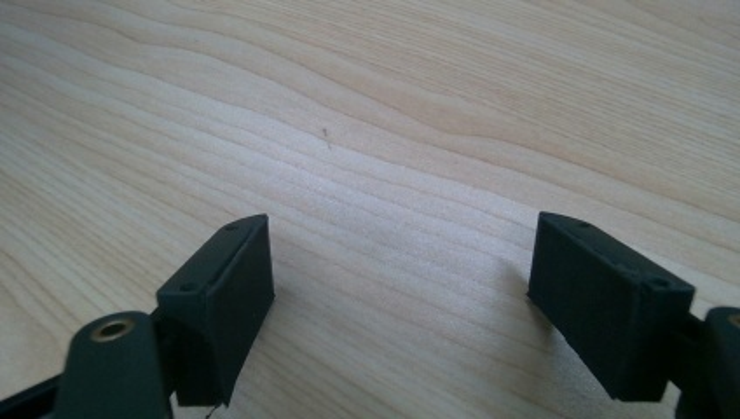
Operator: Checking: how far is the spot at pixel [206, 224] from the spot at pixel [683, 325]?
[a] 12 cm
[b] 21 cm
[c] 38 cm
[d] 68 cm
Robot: a
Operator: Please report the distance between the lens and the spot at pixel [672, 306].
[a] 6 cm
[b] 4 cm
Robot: a
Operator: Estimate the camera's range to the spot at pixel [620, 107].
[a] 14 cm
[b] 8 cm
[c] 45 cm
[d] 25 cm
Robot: a
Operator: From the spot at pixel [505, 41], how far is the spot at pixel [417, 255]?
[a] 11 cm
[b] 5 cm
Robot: a
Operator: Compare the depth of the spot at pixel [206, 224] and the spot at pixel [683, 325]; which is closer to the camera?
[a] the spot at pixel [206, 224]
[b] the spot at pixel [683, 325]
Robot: b
